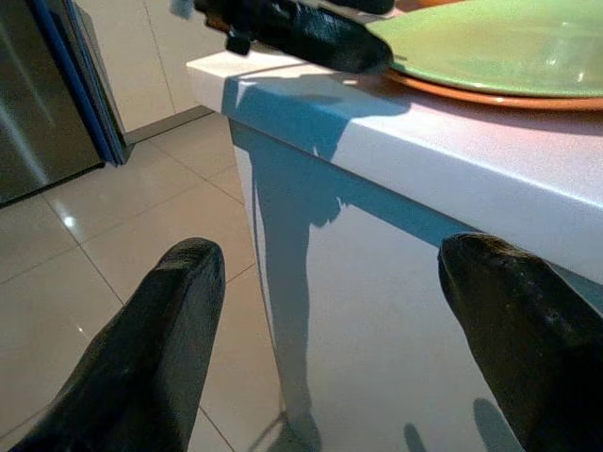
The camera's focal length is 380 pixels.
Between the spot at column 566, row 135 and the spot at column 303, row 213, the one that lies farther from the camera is the spot at column 303, row 213.
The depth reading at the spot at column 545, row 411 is 0.06 m.
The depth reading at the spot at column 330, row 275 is 0.36 m.
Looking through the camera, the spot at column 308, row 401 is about 0.61 m away.
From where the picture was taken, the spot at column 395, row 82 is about 0.26 m away.
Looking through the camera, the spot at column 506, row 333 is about 0.07 m away.
